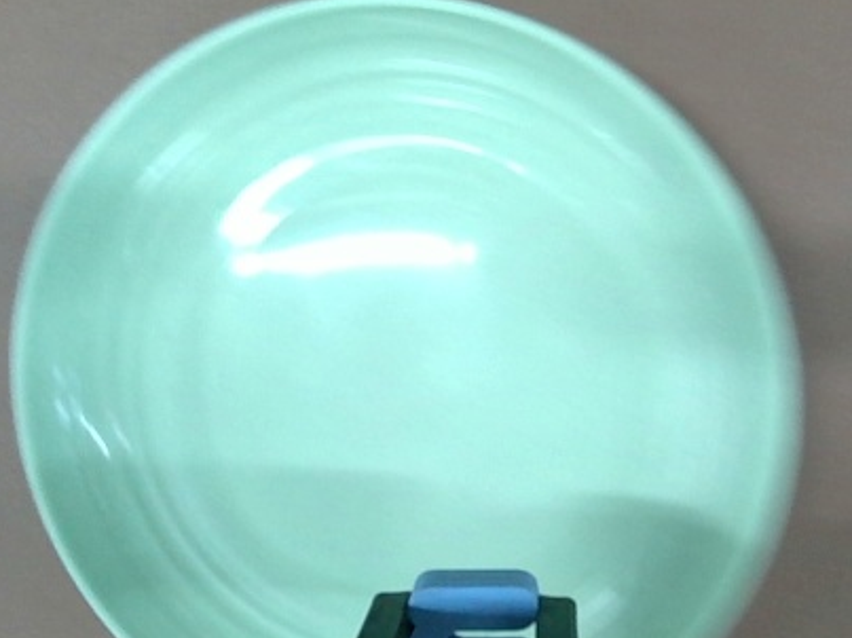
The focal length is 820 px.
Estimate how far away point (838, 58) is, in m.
0.209
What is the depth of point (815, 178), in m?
0.213
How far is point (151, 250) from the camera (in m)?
0.226
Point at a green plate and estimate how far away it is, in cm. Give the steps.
Location: (396, 296)
Edge pixels: (14, 377), (790, 324)
Size in pixels = sqrt((790 - 14)**2 + (377 - 324)**2) = 778 px
True size ~ 19.9 cm
Depth = focal length * true size / size in pixels = 820 * 19.9 / 778 = 21.0 cm
